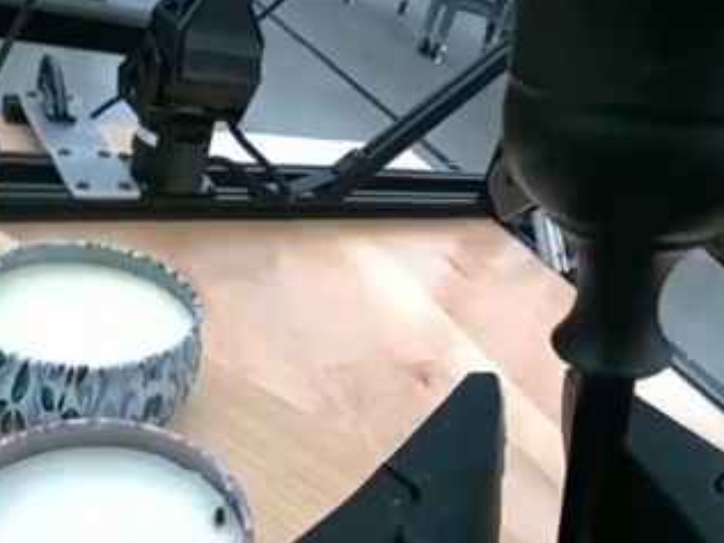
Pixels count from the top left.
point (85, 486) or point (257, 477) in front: point (85, 486)
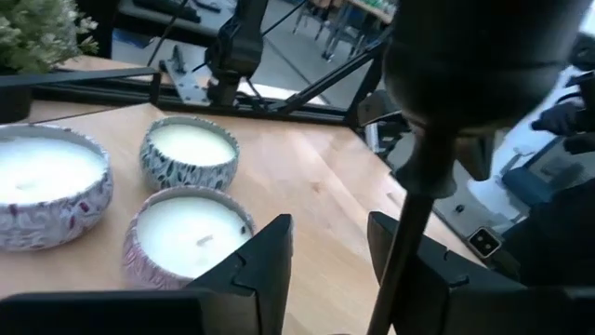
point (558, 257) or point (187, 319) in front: point (187, 319)
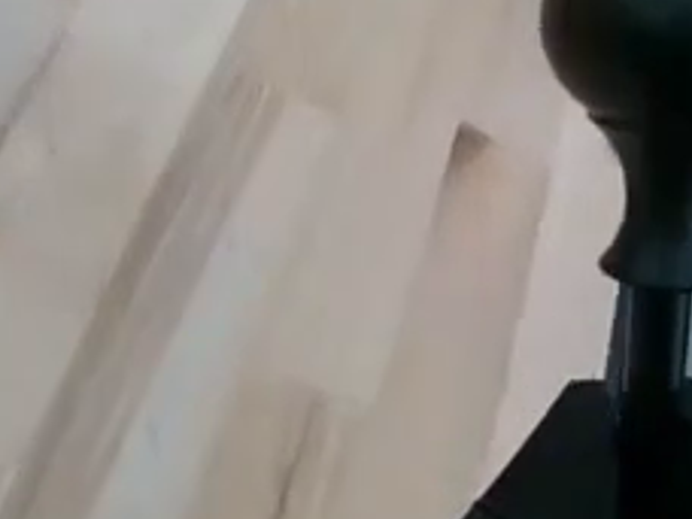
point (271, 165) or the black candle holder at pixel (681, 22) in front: black candle holder at pixel (681, 22)
